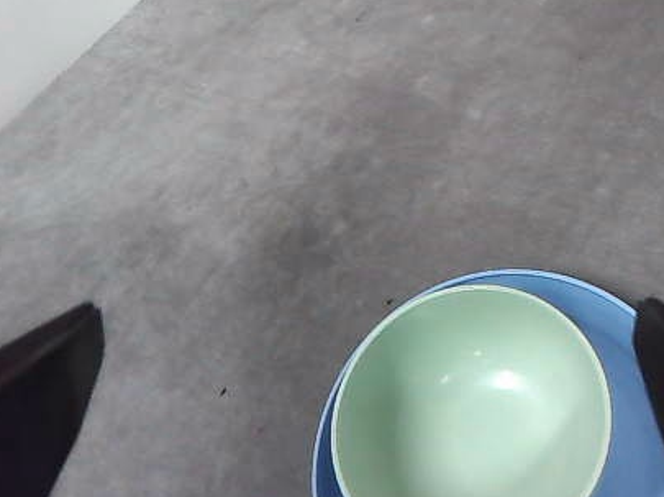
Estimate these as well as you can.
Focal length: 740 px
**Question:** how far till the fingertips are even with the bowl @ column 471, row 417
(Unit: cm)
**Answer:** 21.8 centimeters

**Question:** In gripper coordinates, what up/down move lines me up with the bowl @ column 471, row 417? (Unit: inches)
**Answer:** down by 8.3 inches

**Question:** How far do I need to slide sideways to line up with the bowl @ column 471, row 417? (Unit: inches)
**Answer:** right by 2.2 inches

